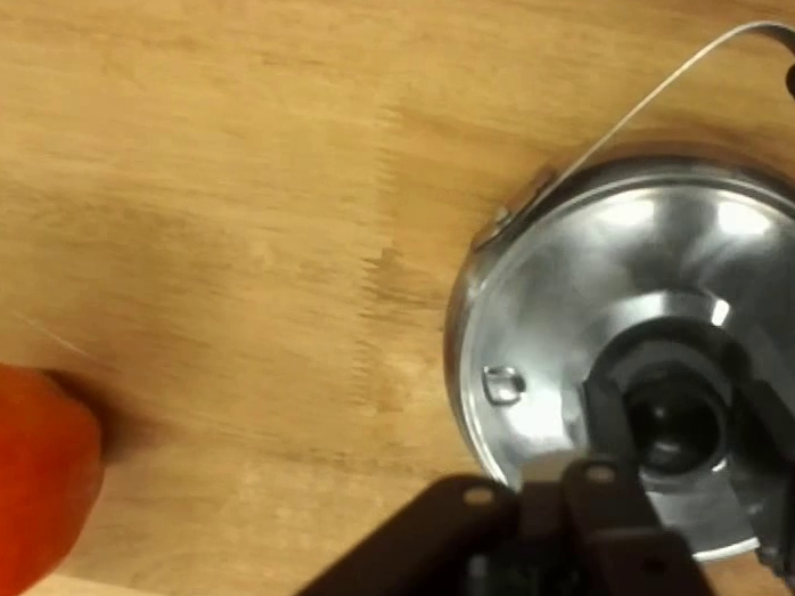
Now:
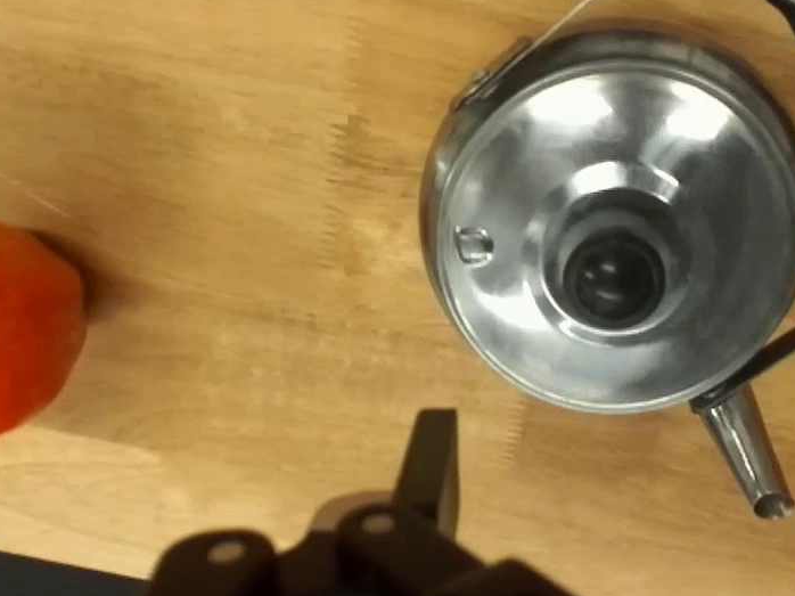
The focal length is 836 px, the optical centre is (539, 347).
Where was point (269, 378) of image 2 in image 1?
[296, 520]
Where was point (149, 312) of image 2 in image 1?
[170, 453]
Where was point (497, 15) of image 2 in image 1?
[536, 144]
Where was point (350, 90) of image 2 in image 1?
[383, 223]
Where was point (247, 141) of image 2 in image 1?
[276, 277]
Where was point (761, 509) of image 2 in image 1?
out of view
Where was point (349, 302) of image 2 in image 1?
[381, 440]
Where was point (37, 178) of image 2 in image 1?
[56, 317]
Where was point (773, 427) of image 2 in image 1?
out of view
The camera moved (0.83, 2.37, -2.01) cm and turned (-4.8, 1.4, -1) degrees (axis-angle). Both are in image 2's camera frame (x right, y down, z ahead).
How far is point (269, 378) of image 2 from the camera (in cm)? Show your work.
In image 1: (296, 520)
Lens distortion: small
Corrected for the turn = (296, 520) rotated by (4.8, -1.4, 1) degrees = (275, 445)
Shift in y = 445 − 378 = 67 px
Pixels from centre = 445 − 347 = 98 px
Depth = (focal length × move down − pixels from centre × move ahead) / shift = (836 × 2.37 − 98 × (-2.01)) / 67 = (1981.32 − (-196.98)) / 67 = 2178.3 / 67 = 32.5 cm
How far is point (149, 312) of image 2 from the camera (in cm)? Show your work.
In image 1: (170, 453)
Lens distortion: small
Corrected for the turn = (170, 453) rotated by (4.8, -1.4, 1) degrees = (147, 377)
Shift in y = 377 − 312 = 65 px
Pixels from centre = 377 − 347 = 30 px
Depth = (focal length × move down − pixels from centre × move ahead) / shift = (836 × 2.37 − 30 × (-2.01)) / 65 = (1981.32 − (-60.3)) / 65 = 2041.62 / 65 = 31.4 cm
